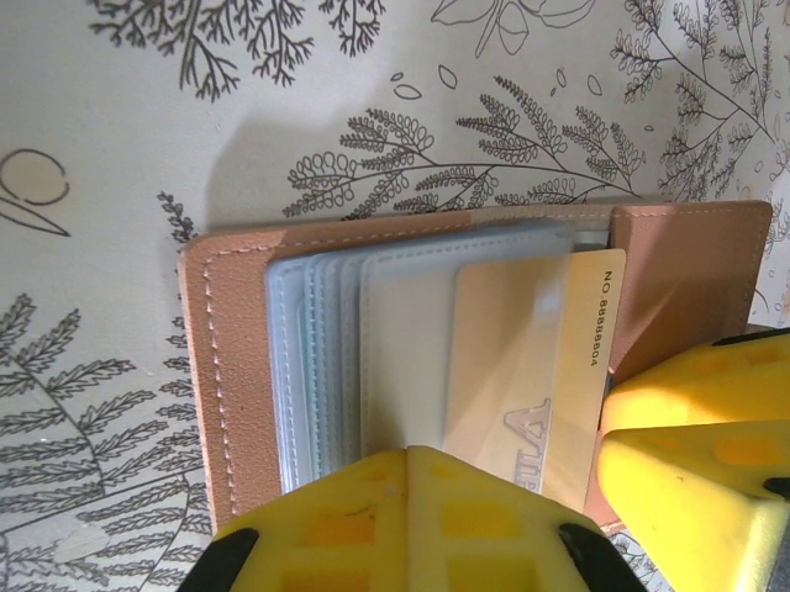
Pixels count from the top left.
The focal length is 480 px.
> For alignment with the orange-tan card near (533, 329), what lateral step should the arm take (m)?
Estimate: 0.028 metres right.
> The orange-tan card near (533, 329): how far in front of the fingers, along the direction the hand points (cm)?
The orange-tan card near (533, 329): 2.2 centimetres.
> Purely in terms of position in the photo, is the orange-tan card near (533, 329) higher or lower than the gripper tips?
In the photo, the orange-tan card near (533, 329) appears higher than the gripper tips.
